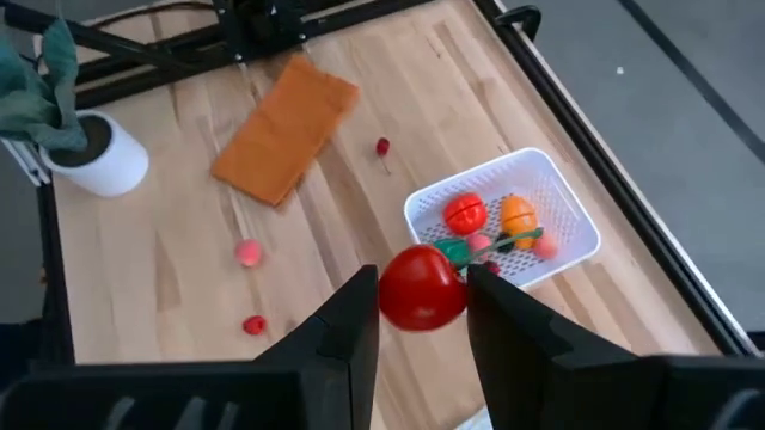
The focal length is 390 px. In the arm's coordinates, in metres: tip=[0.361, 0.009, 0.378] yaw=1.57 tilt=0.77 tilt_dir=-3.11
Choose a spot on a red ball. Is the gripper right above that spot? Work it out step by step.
Red ball: pixel (421, 288)
Going straight down, the gripper lands at: (428, 282)
Gap right in the image ≈ -0.002 m
Gap up in the image ≈ -0.004 m
Image right, in the arm's axes = (cos(yaw), sin(yaw)) = (cos(1.57), sin(1.57)) = (0.001, 1.000)
Image up, in the arm's axes = (-sin(yaw), cos(yaw)) = (-1.000, 0.001)
Move = gap right × image right + gap up × image up = -0.002 × (0.001, 1.000) + (-0.004) × (-1.000, 0.001) = (0.004, -0.002) m
Target = tip + move = (0.361, 0.009) + (0.004, -0.002) = (0.365, 0.007) m
Distance to move = √(0.004² + (-0.002)²) = 0.004 m
Lined up (within 0.02 m)? 0.004 < 0.02, so yes
